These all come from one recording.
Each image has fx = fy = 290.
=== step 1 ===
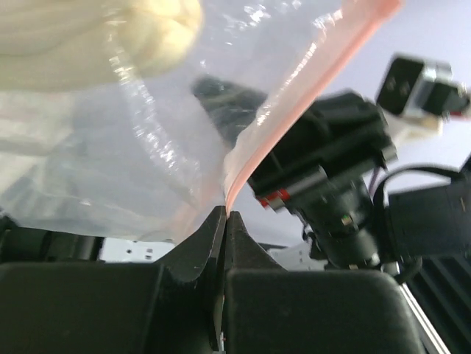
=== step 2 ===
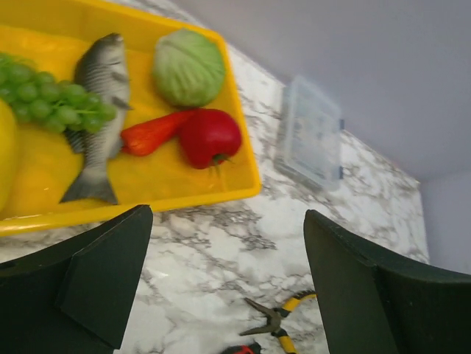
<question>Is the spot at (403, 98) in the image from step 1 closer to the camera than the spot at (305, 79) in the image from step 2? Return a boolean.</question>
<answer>True</answer>
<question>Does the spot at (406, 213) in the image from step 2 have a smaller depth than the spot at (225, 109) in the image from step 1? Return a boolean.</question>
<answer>False</answer>
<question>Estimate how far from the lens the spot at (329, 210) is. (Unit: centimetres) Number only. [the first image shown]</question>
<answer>22.3</answer>
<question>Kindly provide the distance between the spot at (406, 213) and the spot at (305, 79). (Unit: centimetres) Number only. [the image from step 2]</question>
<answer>47.2</answer>
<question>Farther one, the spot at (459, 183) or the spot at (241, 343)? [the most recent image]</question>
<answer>spot at (459, 183)</answer>
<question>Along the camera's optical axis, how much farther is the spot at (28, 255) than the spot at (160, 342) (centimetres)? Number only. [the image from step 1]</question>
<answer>36.1</answer>
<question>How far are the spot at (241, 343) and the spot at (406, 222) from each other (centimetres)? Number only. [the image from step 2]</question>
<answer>58.4</answer>
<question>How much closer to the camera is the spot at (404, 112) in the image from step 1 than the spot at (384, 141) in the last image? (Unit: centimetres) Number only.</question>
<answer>51.4</answer>
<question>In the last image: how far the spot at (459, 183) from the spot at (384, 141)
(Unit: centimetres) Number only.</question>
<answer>29.1</answer>
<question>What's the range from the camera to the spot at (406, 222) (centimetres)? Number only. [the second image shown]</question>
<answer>74.9</answer>
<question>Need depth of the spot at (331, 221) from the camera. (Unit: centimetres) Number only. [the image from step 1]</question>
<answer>23.0</answer>
